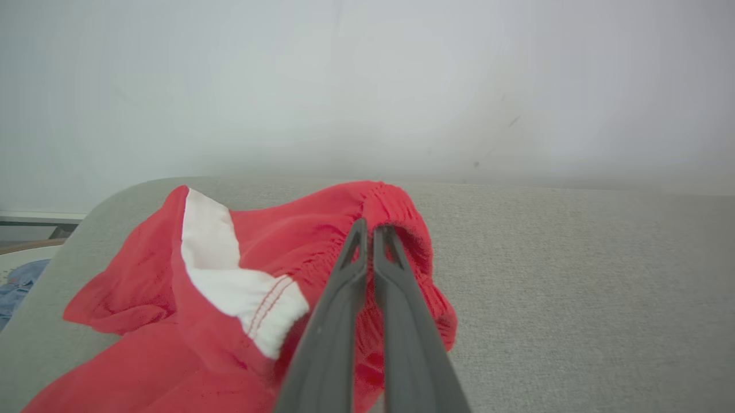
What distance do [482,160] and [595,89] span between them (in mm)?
174

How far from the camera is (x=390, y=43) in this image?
0.327 metres

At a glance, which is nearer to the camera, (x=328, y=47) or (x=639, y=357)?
(x=639, y=357)

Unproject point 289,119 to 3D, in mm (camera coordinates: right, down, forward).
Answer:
(-111, -116, 411)

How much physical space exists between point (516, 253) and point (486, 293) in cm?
5.2

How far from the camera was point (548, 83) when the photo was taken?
14.03 inches

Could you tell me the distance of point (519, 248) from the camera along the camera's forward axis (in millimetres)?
246

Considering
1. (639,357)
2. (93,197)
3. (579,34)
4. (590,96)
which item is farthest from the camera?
(93,197)

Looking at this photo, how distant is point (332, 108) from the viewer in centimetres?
39.6

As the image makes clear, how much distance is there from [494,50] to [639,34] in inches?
6.64

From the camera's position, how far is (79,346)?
20.0cm

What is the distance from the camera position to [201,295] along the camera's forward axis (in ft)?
0.449

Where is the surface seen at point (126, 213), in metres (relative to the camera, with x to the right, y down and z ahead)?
(-0.255, 0.017, 0.292)

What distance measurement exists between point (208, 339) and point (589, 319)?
0.257 meters

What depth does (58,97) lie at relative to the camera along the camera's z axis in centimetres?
39.0

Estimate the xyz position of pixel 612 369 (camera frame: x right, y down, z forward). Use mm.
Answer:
(171, 119, 182)

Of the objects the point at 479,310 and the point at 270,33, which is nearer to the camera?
the point at 479,310

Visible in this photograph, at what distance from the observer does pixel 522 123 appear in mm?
403

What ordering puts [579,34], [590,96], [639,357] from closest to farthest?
[639,357] < [579,34] < [590,96]

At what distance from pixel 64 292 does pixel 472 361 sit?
33.9cm

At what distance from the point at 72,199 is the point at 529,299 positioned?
2.746 ft

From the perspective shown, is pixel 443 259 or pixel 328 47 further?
pixel 328 47

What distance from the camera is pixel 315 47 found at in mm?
333
